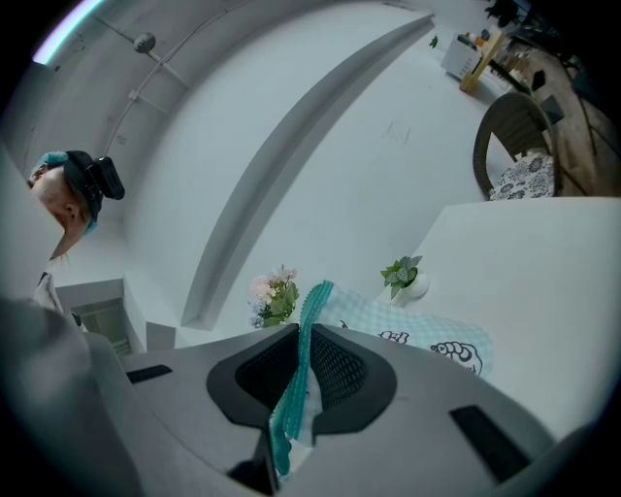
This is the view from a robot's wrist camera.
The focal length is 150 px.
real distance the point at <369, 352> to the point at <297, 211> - 26.7 inches
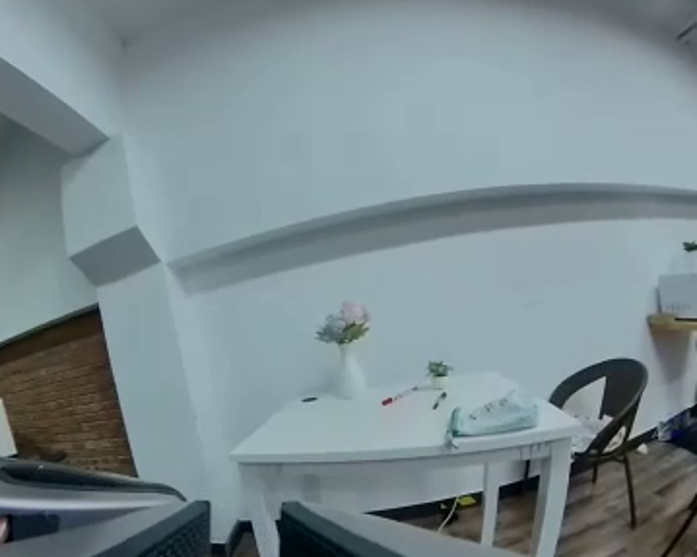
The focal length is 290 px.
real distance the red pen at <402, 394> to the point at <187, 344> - 35.5 inches
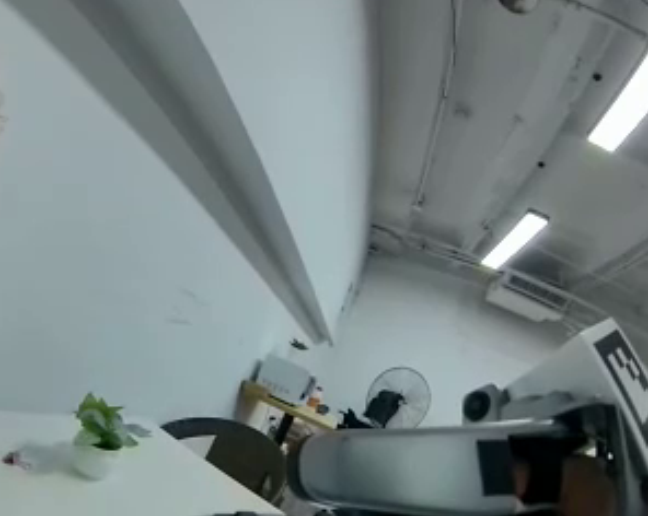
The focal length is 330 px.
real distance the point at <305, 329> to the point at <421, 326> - 96.4 inches
